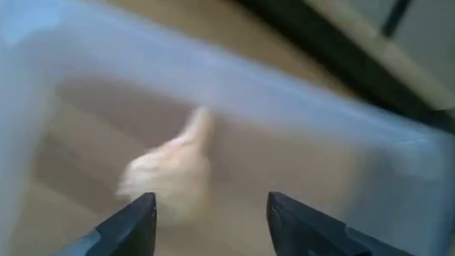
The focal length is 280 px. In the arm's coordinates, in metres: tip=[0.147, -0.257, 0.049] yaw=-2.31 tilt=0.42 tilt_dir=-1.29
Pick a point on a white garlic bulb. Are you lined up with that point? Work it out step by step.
White garlic bulb: at (169, 172)
Spot straight below the gripper: (190, 189)
Offset right in the picture ≈ -0.012 m
Offset up in the picture ≈ 0.010 m
Picture right, in the arm's axes = (cos(yaw), sin(yaw)) = (cos(-2.31), sin(-2.31)) = (-0.674, -0.739)
Picture up, in the arm's axes = (-sin(yaw), cos(yaw)) = (0.739, -0.674)
Move = offset right × picture right + offset up × picture up = -0.012 × (-0.674, -0.739) + 0.010 × (0.739, -0.674) = (0.015, 0.002) m
Target = tip + move = (0.147, -0.257) + (0.015, 0.002) = (0.162, -0.255) m
Length of the move = √(0.015² + 0.002²) = 0.015 m
Lined up (within 0.02 m)? 0.015 < 0.02, so yes
